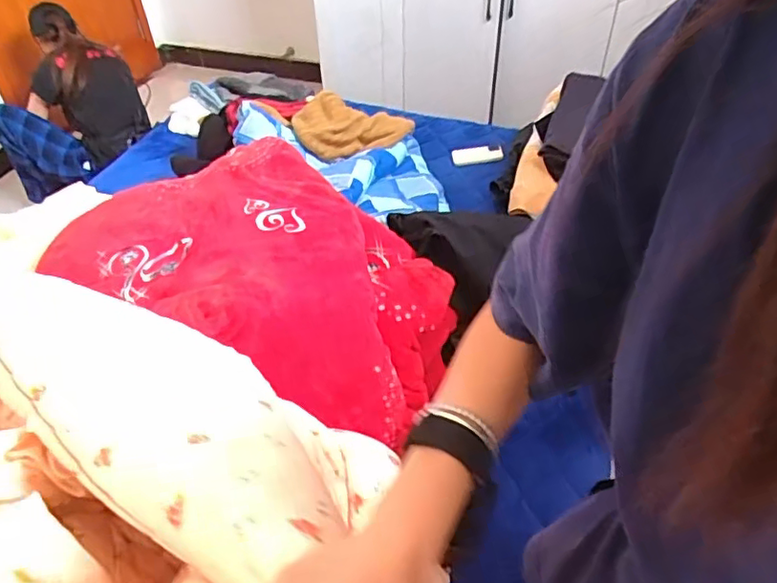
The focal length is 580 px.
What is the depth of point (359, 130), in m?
1.631
